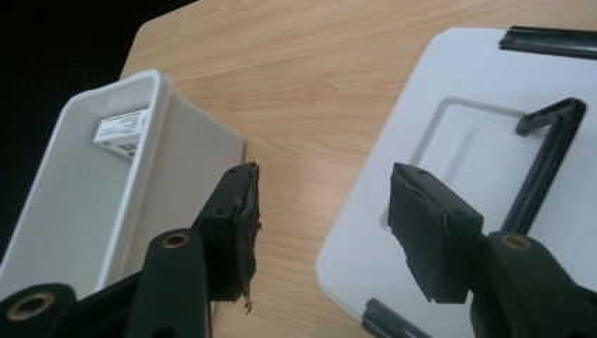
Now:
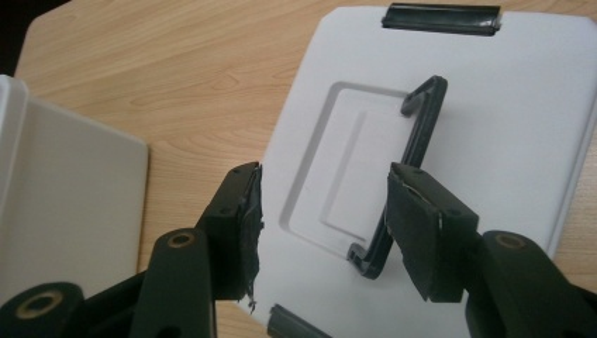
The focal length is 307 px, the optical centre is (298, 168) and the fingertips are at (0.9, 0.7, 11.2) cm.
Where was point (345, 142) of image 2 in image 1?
[453, 155]
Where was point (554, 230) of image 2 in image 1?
out of view
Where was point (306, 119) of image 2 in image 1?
[412, 129]
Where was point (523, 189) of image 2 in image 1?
out of view
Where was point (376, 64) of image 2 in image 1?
[491, 83]
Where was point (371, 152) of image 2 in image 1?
[481, 167]
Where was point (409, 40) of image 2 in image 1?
[529, 62]
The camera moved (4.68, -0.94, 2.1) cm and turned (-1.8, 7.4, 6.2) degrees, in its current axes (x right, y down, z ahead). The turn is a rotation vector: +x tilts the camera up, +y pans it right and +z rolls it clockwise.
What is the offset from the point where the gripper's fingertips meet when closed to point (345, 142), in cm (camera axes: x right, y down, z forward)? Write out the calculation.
Same point in image 1: (453, 155)
Lens distortion: small
With the camera's turn undone = (453, 155) rotated by (1.8, -7.4, -6.2) degrees = (404, 133)
Shift in x = 404 - 345 = 59 px
Pixels from centre = 404 - 298 = 106 px
Depth = (focal length · move right - pixels from centre · move ahead) / shift = (307 · 4.68 - 106 · 2.1) / 59 = (1436.76 - 222.6) / 59 = 1214.16 / 59 = 20.6 cm
Right of the camera = (x - centre x) · depth / focal length = (345 - 298) · 20.6 / 307 = 3.2 cm
Down from the camera = (y - centre y) · depth / focal length = (142 - 168) · 20.6 / 307 = -1.7 cm
From the fingertips = (right, down, depth) - fingertips = (3.2, -1.7, 20.6) - (0.9, 0.7, 11.2) = (2.3, -2.4, 9.4) cm
Would the fingertips close on that exact spot? no
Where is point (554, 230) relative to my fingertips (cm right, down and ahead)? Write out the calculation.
Same point in image 1: out of view, so can't triangulate
Depth ≈ 15.6 cm
Right of the camera ≈ 13.2 cm
Down from the camera ≈ 3.2 cm
From the fingertips = (right, down, depth) - fingertips = (13.2, 3.2, 15.6) - (0.9, 0.7, 11.2) = (12.3, 2.5, 4.4) cm
Would the fingertips close on that exact spot? no
